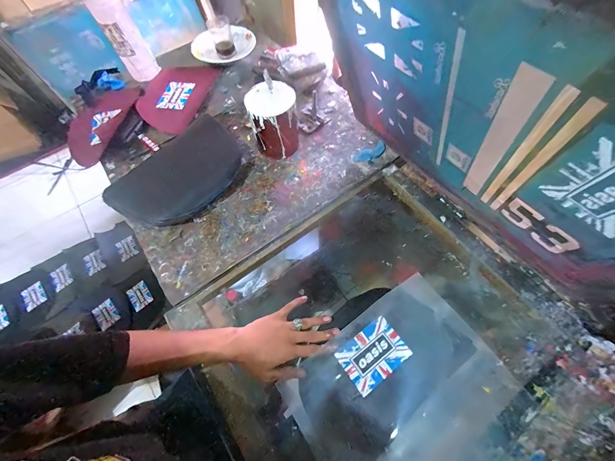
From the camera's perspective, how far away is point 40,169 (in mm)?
1741

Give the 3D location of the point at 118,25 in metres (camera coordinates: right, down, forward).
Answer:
(-0.502, -0.543, 0.698)

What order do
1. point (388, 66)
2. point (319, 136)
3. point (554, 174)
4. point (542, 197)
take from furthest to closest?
1. point (319, 136)
2. point (388, 66)
3. point (542, 197)
4. point (554, 174)

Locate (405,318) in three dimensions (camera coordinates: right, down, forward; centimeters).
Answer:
(18.3, 16.3, 49.0)

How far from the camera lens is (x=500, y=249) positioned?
545mm

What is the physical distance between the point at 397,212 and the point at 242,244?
0.355m

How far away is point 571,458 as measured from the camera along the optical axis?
1.293ft

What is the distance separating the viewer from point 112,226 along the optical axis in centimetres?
141.8

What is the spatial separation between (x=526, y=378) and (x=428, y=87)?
1.634ft

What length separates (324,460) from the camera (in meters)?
0.411

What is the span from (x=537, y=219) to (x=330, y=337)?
0.349 metres

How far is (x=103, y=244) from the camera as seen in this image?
1.371m

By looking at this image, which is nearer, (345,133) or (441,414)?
(441,414)

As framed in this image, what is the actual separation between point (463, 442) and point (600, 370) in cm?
27.5

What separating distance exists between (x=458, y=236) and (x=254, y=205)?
1.497ft

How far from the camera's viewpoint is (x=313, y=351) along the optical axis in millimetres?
452

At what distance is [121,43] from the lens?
73.8cm

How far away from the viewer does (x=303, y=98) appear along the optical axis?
0.774 meters

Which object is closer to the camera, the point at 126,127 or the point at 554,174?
the point at 554,174

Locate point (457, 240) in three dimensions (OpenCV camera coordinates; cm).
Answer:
(31.9, 2.0, 55.9)

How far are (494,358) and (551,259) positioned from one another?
0.198m

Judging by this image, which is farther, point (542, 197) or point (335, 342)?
point (335, 342)

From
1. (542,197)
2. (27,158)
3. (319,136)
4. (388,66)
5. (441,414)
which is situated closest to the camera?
(542,197)
